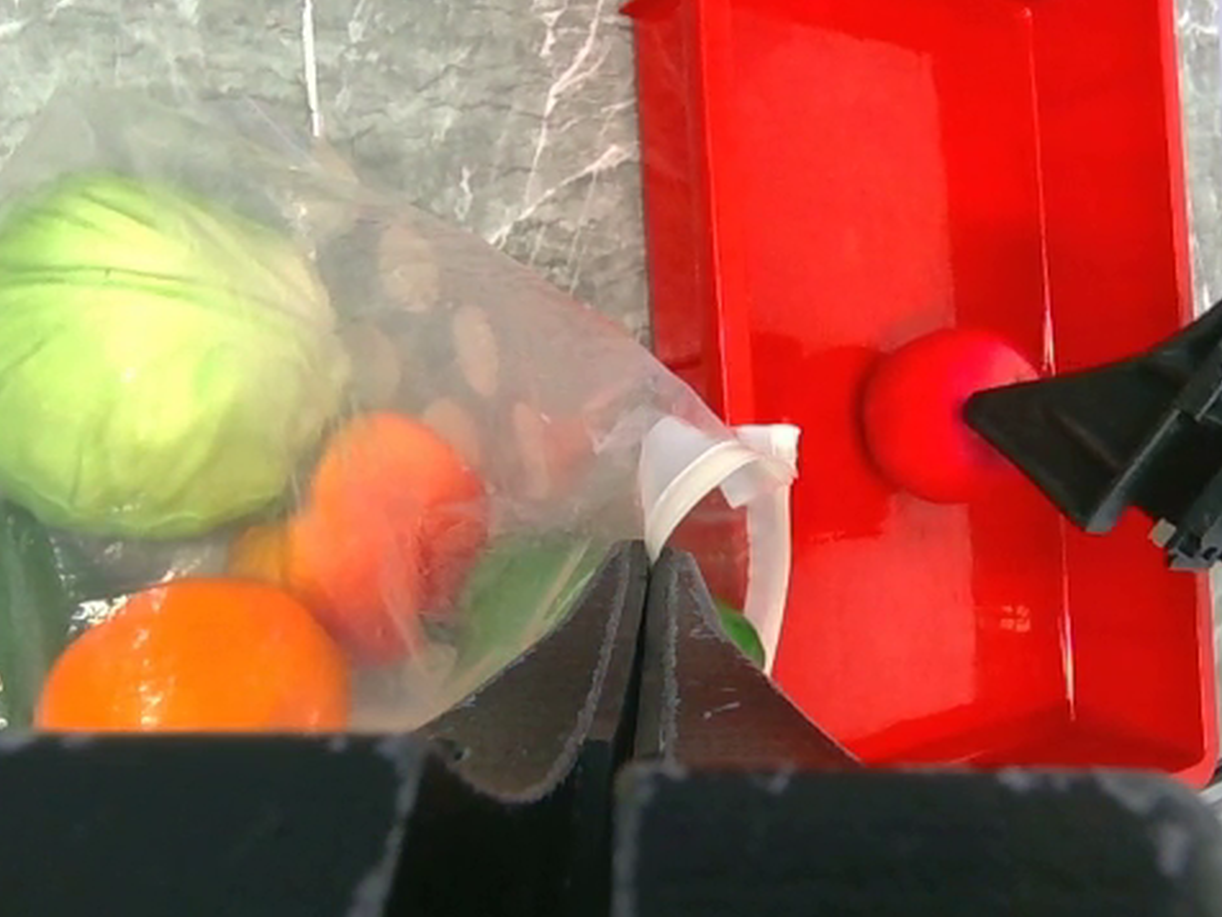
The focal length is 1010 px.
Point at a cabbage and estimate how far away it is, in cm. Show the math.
Position in the image: (139, 368)
Edges: (60, 526), (205, 203)
Size in pixels = √((205 − 60)² + (526 − 203)²) = 354 px
Actual size ≈ 9.0 cm
Depth = focal length × actual size ÷ size in pixels = 1010 × 9.0 ÷ 354 = 25.7 cm
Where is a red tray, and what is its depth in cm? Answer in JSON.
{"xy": [910, 91], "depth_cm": 50.0}
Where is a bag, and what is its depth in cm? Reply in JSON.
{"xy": [252, 455], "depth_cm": 25.8}
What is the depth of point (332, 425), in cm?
27.6
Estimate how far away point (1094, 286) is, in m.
0.53
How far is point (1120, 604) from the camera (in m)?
0.53
